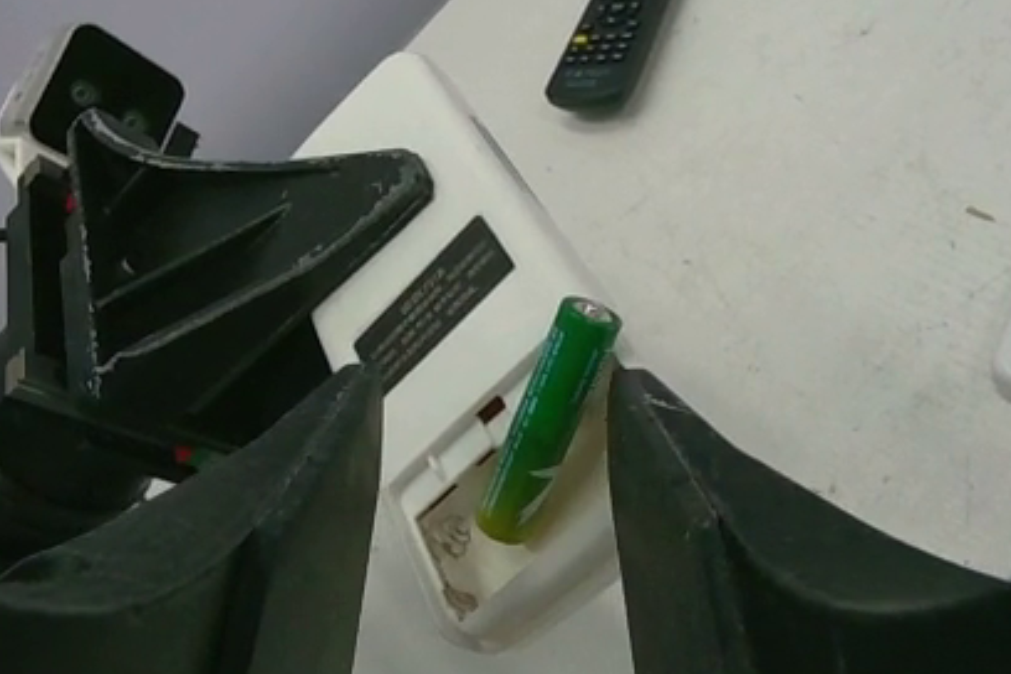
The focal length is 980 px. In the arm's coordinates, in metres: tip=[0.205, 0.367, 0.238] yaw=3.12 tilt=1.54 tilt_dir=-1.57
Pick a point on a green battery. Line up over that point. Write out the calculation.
Green battery: pixel (551, 420)
Spot straight below the gripper: (541, 436)
Gap right in the picture ≈ 0.003 m
Gap up in the picture ≈ 0.002 m
Picture right, in the arm's axes = (cos(yaw), sin(yaw)) = (cos(3.12), sin(3.12)) = (-1.000, 0.022)
Picture up, in the arm's axes = (-sin(yaw), cos(yaw)) = (-0.022, -1.000)
Move = gap right · picture right + gap up · picture up = 0.003 · (-1.000, 0.022) + 0.002 · (-0.022, -1.000) = (-0.003, -0.002) m
Target = tip + move = (0.205, 0.367) + (-0.003, -0.002) = (0.202, 0.365) m
Distance to move = √((-0.003)² + (-0.002)²) = 0.004 m
Lined up to begin with (within 0.02 m)? 0.004 < 0.02, so yes
